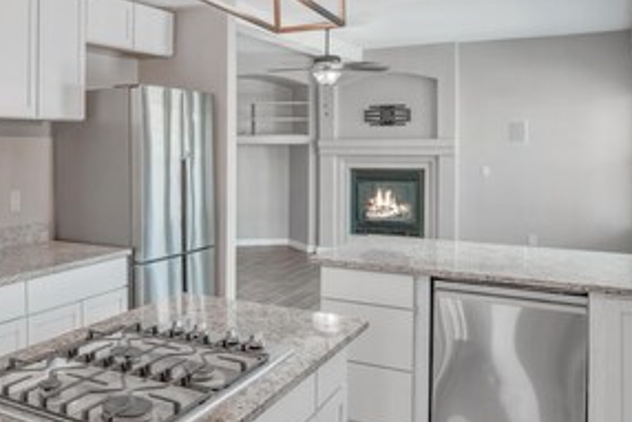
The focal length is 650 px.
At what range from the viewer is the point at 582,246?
8.07 m

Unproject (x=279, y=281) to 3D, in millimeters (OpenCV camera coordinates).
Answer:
(-443, 760, 7344)

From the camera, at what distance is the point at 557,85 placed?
7.99 m

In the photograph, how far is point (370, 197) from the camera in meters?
8.95

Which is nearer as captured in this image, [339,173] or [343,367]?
[343,367]

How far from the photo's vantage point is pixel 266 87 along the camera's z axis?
9651 millimetres

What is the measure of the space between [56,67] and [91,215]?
2.95 feet

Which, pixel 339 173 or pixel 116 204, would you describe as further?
pixel 339 173

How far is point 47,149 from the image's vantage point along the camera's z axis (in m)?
3.63

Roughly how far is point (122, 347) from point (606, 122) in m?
7.23

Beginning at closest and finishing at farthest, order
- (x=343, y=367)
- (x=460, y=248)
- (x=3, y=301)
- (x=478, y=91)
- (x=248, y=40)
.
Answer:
1. (x=343, y=367)
2. (x=3, y=301)
3. (x=460, y=248)
4. (x=248, y=40)
5. (x=478, y=91)

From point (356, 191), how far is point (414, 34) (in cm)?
244

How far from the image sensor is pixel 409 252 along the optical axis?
3732 mm

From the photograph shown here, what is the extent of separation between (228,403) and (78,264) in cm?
196

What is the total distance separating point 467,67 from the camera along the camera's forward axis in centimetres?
827

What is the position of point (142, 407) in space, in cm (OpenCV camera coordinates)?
(-36, 40, 133)

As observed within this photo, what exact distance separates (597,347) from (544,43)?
5.68 meters

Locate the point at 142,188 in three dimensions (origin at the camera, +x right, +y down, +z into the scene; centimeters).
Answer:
(-96, -12, 349)

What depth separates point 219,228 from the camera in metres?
4.26

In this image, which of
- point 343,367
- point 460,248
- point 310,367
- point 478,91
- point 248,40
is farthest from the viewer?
point 478,91

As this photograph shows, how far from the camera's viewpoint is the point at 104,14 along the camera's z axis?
3502mm

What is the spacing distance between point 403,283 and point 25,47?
7.12ft

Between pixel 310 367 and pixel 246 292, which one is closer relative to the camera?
pixel 310 367
